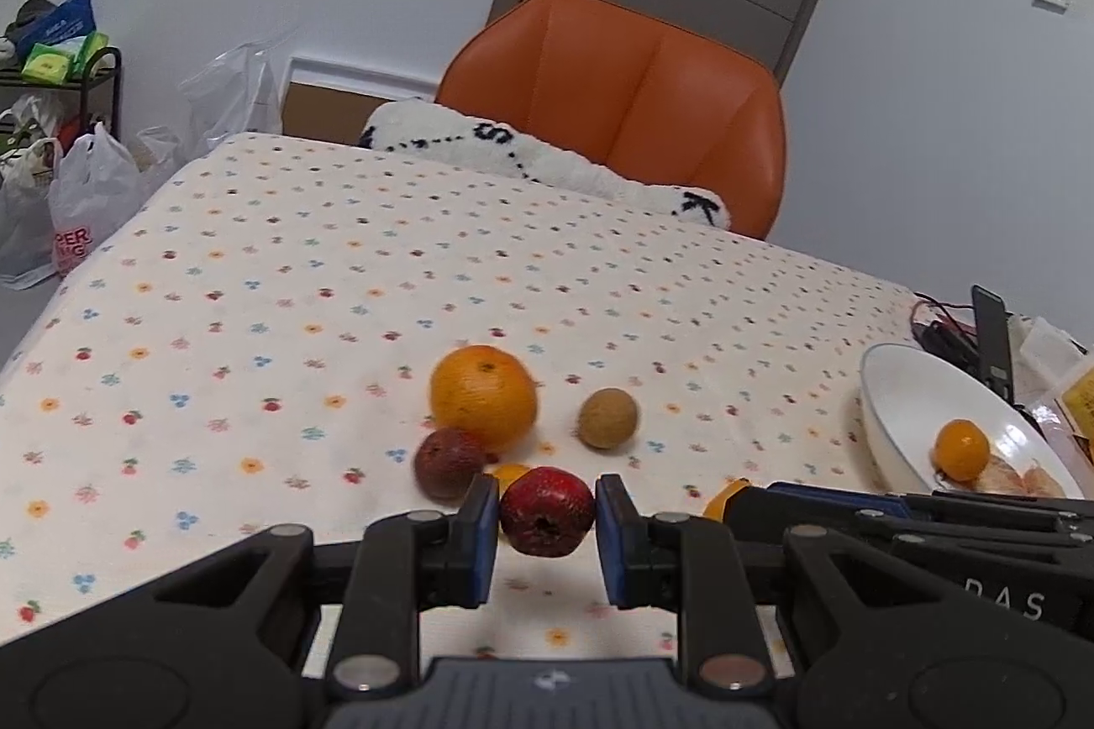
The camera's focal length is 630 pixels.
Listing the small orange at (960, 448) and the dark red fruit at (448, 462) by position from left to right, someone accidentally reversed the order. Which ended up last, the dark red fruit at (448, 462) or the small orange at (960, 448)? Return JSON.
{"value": "the dark red fruit"}
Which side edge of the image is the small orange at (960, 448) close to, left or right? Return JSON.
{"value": "right"}
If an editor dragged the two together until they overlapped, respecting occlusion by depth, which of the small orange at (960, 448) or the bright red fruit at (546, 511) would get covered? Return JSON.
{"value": "the small orange"}
